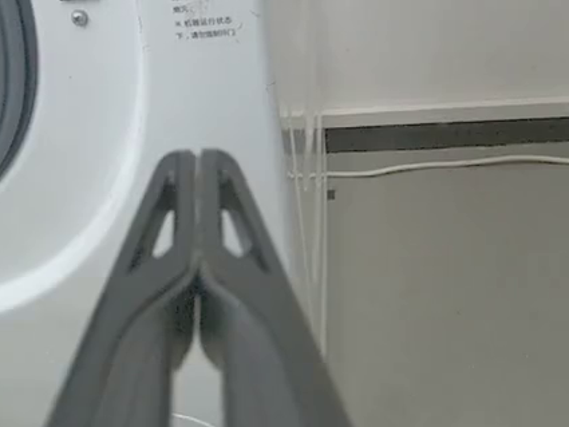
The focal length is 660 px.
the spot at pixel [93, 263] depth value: 40.7 centimetres
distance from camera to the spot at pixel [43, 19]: 33.0 centimetres
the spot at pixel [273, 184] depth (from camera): 36.5 centimetres
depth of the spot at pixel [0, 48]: 33.9 centimetres
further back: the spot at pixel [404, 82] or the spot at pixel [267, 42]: The spot at pixel [404, 82]
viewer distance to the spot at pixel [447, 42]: 87.5 centimetres
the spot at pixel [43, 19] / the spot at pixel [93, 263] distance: 15.7 centimetres
